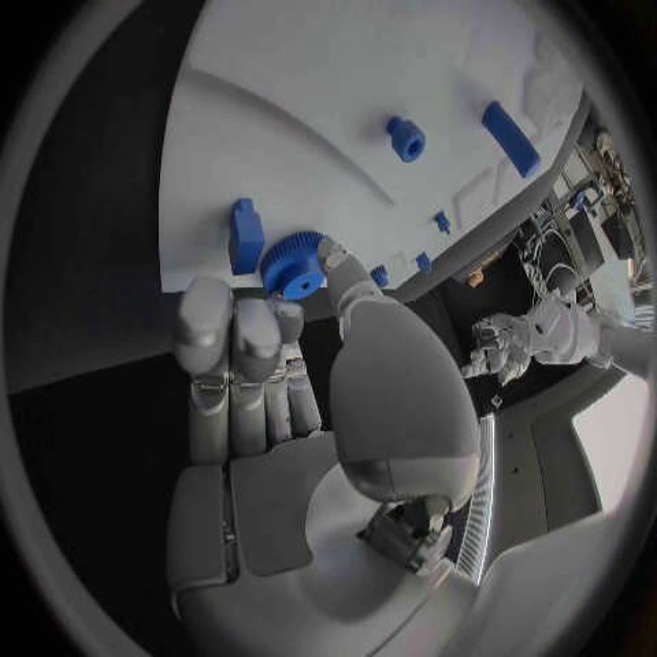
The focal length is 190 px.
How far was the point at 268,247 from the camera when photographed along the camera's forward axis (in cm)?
12.0

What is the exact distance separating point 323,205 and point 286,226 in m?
0.026

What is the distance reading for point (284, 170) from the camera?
0.075m

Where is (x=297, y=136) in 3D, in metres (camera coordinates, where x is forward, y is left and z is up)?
(0.063, 0.011, 0.067)

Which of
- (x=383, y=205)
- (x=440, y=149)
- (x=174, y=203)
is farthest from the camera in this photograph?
(x=383, y=205)

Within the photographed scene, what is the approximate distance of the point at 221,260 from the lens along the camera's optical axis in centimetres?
10.9

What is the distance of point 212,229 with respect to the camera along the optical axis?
8.5 cm

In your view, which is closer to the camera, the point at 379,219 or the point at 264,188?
the point at 264,188

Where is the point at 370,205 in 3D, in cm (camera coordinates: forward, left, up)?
(12.3, -3.5, 7.3)

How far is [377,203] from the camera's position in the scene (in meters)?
0.123

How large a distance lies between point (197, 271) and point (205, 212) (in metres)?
0.044

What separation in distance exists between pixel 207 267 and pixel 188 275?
1.5 cm

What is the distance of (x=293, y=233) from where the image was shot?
0.119m

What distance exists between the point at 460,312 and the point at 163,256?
2.935 metres

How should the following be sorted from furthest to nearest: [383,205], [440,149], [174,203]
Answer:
[383,205] > [440,149] > [174,203]

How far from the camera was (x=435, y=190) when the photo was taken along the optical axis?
12.9cm

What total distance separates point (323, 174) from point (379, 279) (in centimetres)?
16.1

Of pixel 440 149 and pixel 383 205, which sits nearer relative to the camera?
pixel 440 149

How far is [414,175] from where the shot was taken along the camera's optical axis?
9.9cm

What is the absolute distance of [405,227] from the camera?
171mm

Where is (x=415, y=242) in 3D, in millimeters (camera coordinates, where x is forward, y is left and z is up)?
(212, -120, 89)

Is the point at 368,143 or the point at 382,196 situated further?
the point at 382,196

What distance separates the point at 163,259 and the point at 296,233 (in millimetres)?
87
